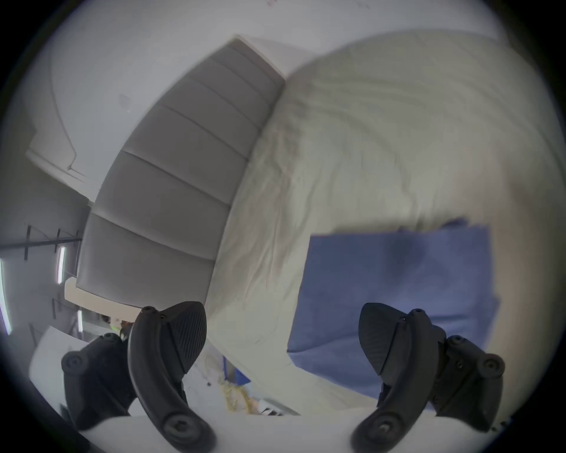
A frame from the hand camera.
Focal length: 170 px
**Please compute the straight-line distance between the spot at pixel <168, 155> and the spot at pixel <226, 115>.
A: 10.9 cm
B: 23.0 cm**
B

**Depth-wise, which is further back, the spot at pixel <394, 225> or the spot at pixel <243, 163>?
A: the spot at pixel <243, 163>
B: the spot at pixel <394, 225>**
A

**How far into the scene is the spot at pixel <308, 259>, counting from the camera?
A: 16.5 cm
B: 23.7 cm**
B

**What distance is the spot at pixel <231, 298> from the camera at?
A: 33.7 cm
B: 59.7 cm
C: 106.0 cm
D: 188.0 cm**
A

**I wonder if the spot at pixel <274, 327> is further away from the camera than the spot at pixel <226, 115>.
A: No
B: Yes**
A

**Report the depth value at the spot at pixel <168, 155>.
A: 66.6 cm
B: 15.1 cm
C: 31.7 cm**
C

